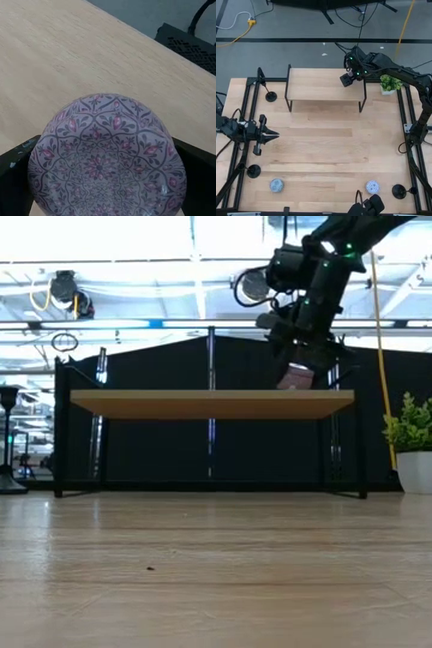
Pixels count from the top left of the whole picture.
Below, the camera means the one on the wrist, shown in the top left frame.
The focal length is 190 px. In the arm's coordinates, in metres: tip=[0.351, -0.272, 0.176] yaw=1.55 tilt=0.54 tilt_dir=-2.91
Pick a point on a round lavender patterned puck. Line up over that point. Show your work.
Round lavender patterned puck: at (107, 156)
Spot straight below the gripper: (100, 142)
Offset right in the picture: about 0.005 m
Offset up in the picture: about -0.005 m
Picture right, in the arm's axes = (cos(yaw), sin(yaw)) = (cos(1.55), sin(1.55)) = (0.021, 1.000)
Picture up, in the arm's axes = (-sin(yaw), cos(yaw)) = (-1.000, 0.021)
Move = offset right * picture right + offset up * picture up = 0.005 * (0.021, 1.000) + (-0.005) * (-1.000, 0.021) = (0.005, 0.005) m
Target = tip + move = (0.351, -0.272) + (0.005, 0.005) = (0.356, -0.267) m
Distance to move = sqrt(0.005^2 + 0.005^2) = 0.007 m
Lined up before moving (within 0.02 m)? 0.007 < 0.02, so yes
